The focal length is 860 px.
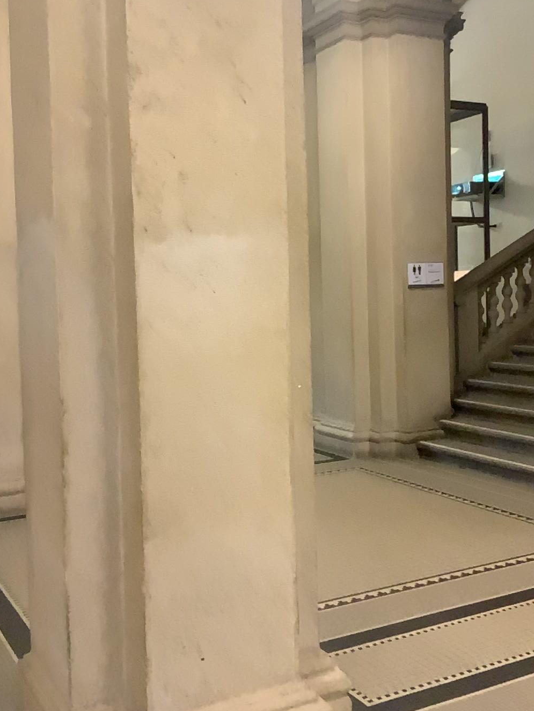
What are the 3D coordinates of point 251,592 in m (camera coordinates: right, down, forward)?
(-0.05, 0.76, 2.83)

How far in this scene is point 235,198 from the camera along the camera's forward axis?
2.72 m

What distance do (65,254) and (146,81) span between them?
1.93ft

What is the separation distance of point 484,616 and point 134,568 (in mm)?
1975

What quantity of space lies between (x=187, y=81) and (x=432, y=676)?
2445 mm

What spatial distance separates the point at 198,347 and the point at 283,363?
1.16 feet

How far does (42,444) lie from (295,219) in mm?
1117

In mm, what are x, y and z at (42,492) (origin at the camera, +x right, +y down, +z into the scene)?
(-715, 433, 2788)

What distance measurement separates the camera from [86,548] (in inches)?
109

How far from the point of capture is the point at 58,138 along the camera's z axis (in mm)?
2657

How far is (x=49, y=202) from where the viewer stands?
2.69 metres

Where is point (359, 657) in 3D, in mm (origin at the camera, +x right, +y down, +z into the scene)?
(388, 1253, 3653)

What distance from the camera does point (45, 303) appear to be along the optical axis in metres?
2.72

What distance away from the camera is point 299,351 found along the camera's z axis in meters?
3.03

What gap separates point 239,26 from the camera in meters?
2.69

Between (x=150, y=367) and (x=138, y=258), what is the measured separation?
0.33m

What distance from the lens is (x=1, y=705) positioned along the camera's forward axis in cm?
341

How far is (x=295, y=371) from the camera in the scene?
3024 mm
